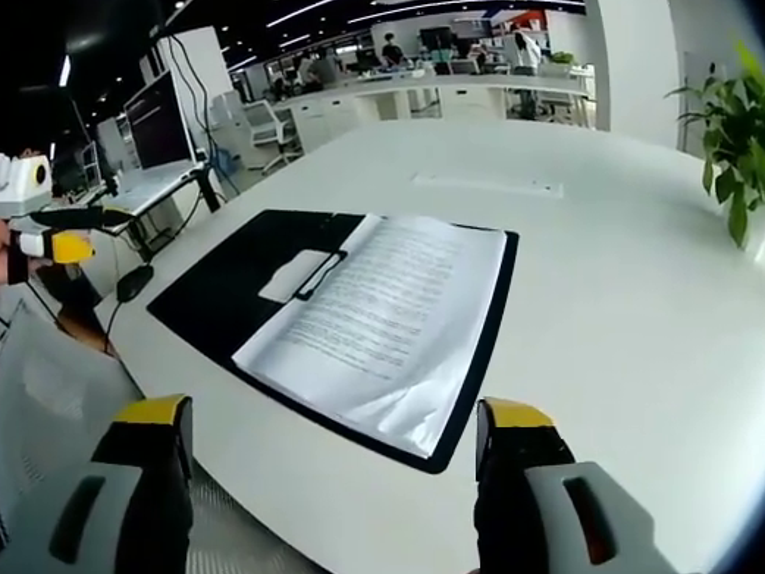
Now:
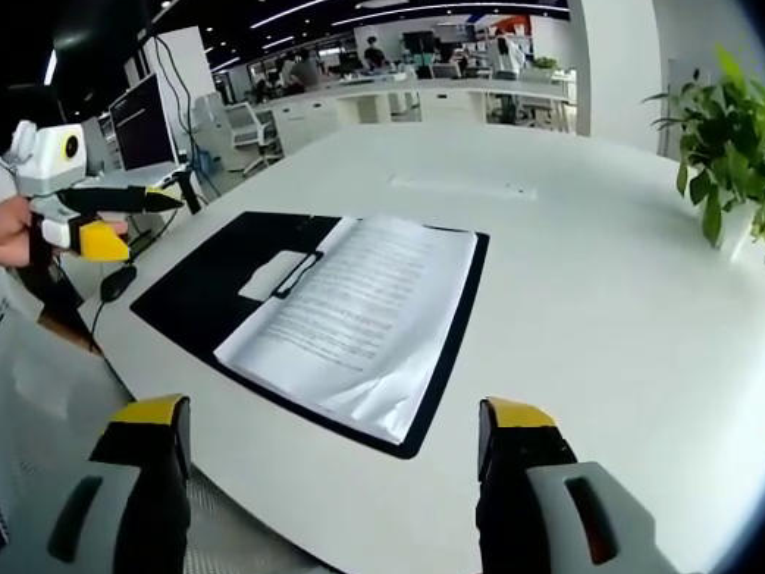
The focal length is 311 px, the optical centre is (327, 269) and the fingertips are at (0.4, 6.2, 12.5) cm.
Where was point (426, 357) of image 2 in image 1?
[457, 365]
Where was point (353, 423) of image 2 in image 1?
[379, 436]
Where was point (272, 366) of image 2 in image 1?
[293, 372]
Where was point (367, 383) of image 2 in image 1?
[395, 394]
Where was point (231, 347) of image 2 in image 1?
[250, 351]
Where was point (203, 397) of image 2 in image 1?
[219, 402]
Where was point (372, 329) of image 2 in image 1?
[399, 334]
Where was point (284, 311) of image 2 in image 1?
[306, 314]
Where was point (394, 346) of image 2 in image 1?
[423, 353]
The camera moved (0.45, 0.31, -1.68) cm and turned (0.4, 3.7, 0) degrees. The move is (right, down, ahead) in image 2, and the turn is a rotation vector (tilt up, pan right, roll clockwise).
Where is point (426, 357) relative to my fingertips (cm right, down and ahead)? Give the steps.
Match in image 1: (457, 365)
Lens distortion: too large to triangulate
Depth by eye ≈ 25.1 cm
Right of the camera ≈ 8.5 cm
Down from the camera ≈ 7.6 cm
From the fingertips = (right, down, depth) - fingertips = (8.5, 7.6, 25.1) - (0.4, 6.2, 12.5) = (8.1, 1.4, 12.6) cm
Between the fingers? no
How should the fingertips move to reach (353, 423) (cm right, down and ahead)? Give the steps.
Match in image 1: (379, 436)
Lens distortion: too large to triangulate
Depth by eye ≈ 22.0 cm
Right of the camera ≈ 2.0 cm
Down from the camera ≈ 12.0 cm
From the fingertips = (right, down, depth) - fingertips = (2.0, 12.0, 22.0) - (0.4, 6.2, 12.5) = (1.6, 5.8, 9.5) cm
Between the fingers? no
